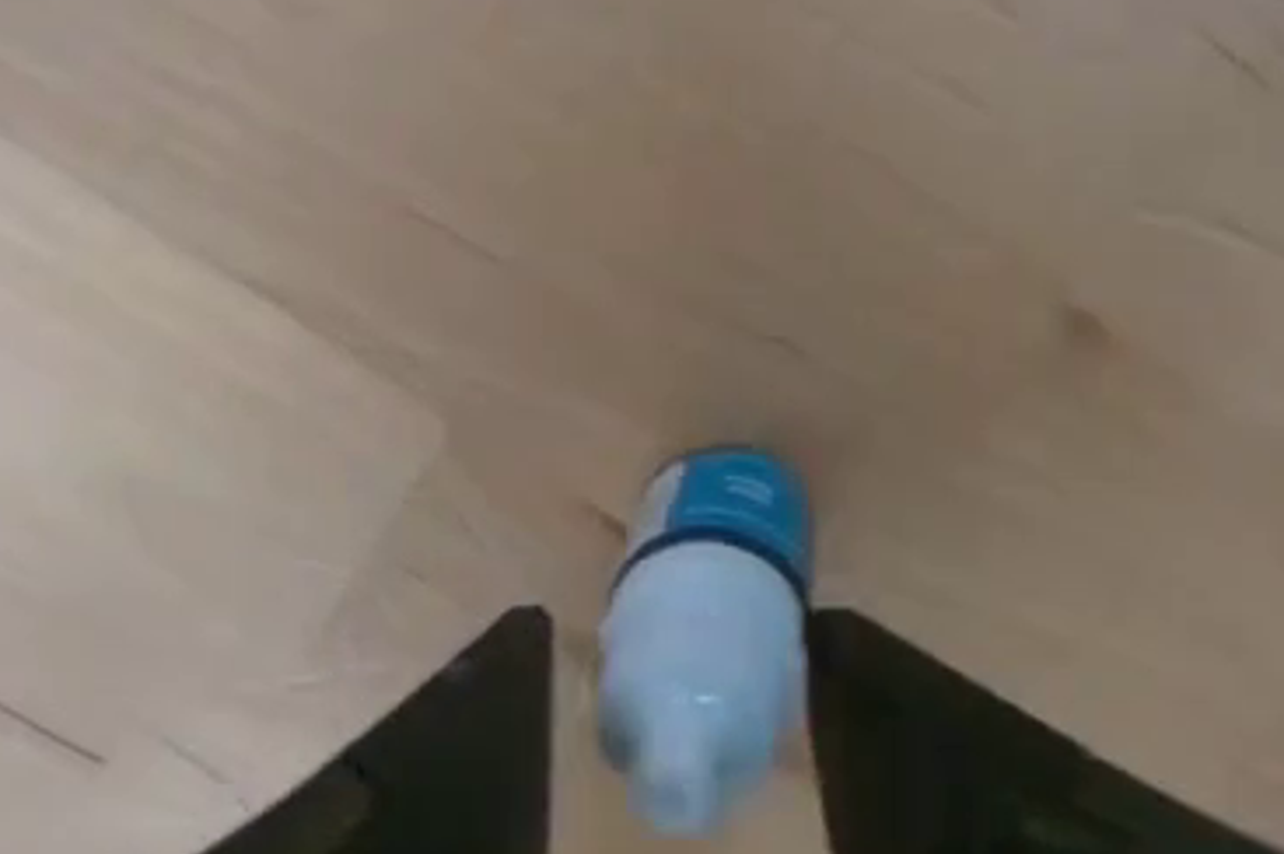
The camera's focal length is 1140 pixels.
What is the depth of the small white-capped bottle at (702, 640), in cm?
9.7
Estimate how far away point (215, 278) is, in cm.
12.1
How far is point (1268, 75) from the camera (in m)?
0.104
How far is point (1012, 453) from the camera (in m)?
0.120
